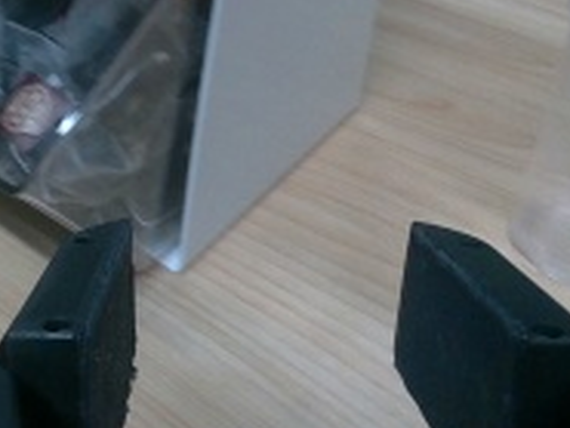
Question: What distance separates pixel (204,53) from the camera in cm? Just the number.
Answer: 20.6

Question: Measure the straight-line distance from pixel (503,389) to pixel (451,183). Answer in cm. Just the number.
Answer: 21.8

Question: Range to pixel (380,420) in cm? Just the number.
Answer: 20.9

Question: Give me the direct distance from pixel (257,60) to pixel (204,53). Answer in cm. Just the number.
Answer: 2.0

Question: Estimate depth: pixel (482,337). Answer in cm. Just the number.
Answer: 8.1

Question: What's the depth of pixel (257,60) in this frame in cm? Just the number.
Answer: 21.9

Question: What's the depth to pixel (503,389) in cm? Just the number.
Answer: 7.6

Question: What is the Euclidean distance between pixel (482,337) and pixel (380,420) in cm? Just the number.
Answer: 13.7

